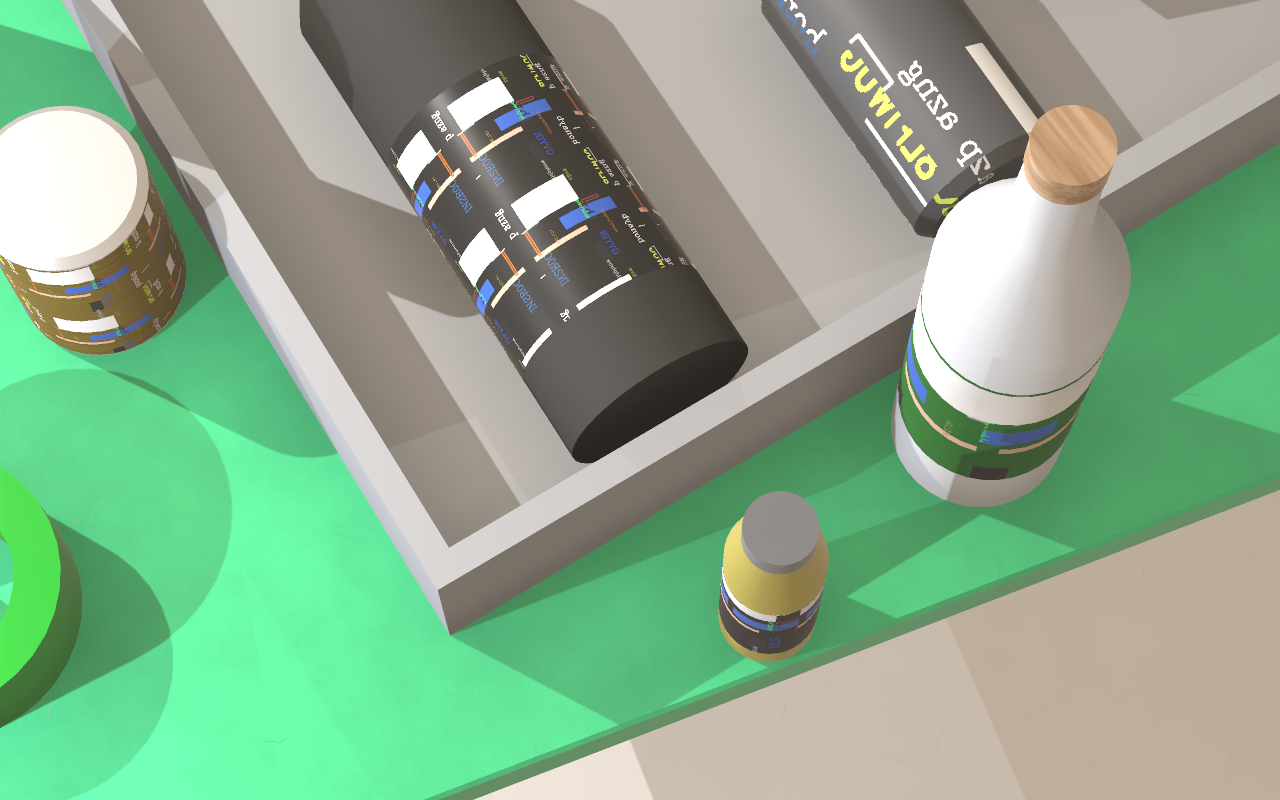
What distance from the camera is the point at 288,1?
4.328 ft

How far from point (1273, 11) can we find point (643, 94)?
0.964 ft

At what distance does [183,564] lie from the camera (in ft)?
4.052

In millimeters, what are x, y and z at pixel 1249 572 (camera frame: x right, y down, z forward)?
(452, 128, 2112)

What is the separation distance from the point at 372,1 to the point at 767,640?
1.055 feet

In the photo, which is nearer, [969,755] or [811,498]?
[811,498]

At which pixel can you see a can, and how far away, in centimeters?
(86, 232), 116.7 centimeters

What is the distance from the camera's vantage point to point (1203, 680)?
2.086 m

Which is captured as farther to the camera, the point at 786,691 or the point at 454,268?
the point at 786,691

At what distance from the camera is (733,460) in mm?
1238

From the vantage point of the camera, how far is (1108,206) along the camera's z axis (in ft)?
4.019

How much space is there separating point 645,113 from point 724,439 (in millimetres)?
181

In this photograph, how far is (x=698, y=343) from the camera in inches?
46.28

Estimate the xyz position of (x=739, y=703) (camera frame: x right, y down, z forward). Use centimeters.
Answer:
(7.3, 22.2, 208.1)

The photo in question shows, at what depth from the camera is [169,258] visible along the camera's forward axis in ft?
4.046

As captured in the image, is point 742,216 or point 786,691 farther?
point 786,691

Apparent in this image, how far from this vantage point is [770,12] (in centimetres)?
126.9

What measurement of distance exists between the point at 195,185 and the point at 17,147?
0.253 feet
